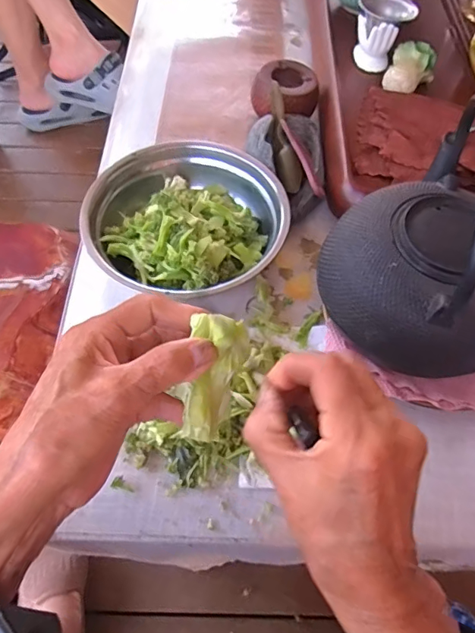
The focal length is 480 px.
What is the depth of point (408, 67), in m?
0.553
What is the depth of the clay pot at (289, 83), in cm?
60.0
